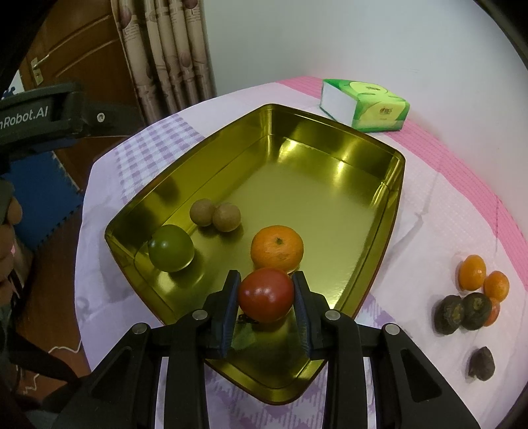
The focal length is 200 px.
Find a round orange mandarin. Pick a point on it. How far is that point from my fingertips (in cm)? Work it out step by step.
Where the fingertips would meet: at (266, 280), depth ≈ 12.9 cm
Round orange mandarin: at (276, 247), depth ≈ 13.5 cm
Ahead = object depth - fingertip depth = 13.5 - 12.9 = 0.6 cm
Right of the fingertips ≈ 0.7 cm
Down from the fingertips ≈ -2.0 cm
Total distance = √(ahead² + right² + down²) = √(0.6² + 0.7² + (-2.0)²) = 2.2 cm
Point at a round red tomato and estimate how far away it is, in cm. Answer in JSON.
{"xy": [265, 294], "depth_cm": 9.5}
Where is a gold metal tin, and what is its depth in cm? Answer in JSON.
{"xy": [330, 184], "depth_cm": 20.2}
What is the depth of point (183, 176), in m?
0.175
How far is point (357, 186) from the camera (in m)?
0.200
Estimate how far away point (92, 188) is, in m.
0.226
